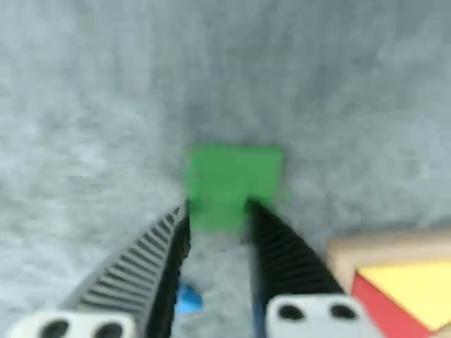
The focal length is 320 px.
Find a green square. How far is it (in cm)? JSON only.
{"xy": [226, 175], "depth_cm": 12.1}
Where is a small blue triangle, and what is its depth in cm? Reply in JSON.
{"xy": [190, 303], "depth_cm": 15.2}
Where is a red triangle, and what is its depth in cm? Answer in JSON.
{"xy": [395, 323], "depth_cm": 16.2}
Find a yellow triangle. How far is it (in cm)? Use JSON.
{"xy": [418, 285], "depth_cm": 14.8}
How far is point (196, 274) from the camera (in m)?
0.151
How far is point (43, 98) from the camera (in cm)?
11.3
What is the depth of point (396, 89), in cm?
11.0
